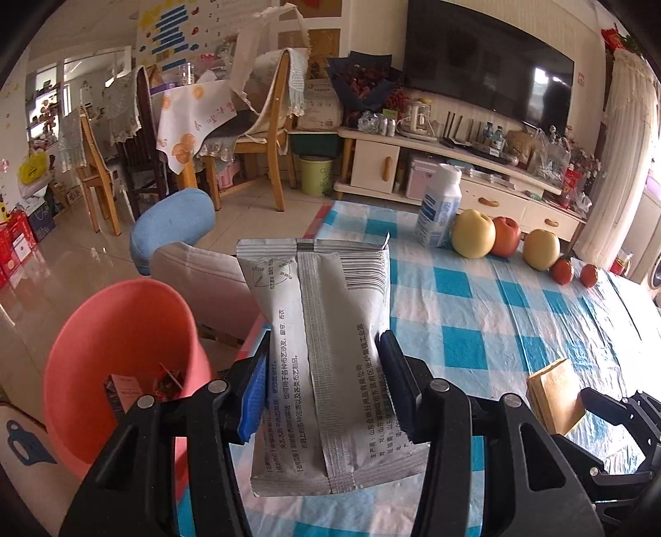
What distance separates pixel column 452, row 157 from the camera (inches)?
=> I'd say 46.7 inches.
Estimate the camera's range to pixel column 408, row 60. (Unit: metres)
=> About 1.051 metres.
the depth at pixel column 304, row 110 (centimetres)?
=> Estimated at 121.6 centimetres.
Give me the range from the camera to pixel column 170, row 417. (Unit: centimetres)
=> About 6.2 centimetres from the camera.
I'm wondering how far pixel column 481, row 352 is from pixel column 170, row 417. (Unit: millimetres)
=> Looks like 293 millimetres.
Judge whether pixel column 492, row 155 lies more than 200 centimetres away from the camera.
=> Nope
